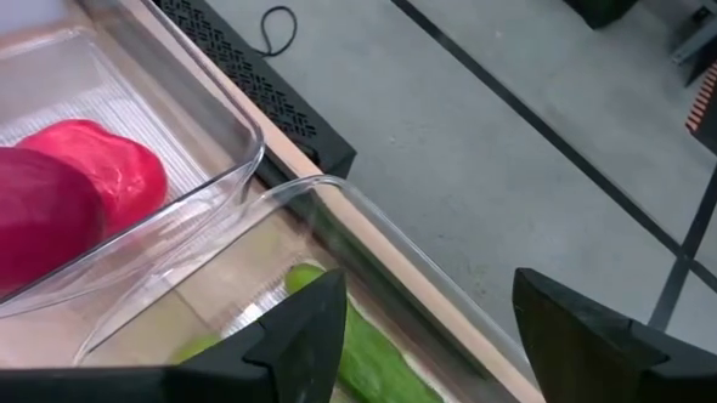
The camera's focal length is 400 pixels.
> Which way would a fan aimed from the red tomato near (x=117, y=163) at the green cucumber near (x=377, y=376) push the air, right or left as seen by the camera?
Right.
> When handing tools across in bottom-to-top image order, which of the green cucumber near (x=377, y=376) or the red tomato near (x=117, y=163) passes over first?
The green cucumber.
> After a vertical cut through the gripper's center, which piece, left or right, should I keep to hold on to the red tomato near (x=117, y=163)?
Left.
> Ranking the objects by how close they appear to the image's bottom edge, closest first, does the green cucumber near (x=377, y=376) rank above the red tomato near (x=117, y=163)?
Yes.
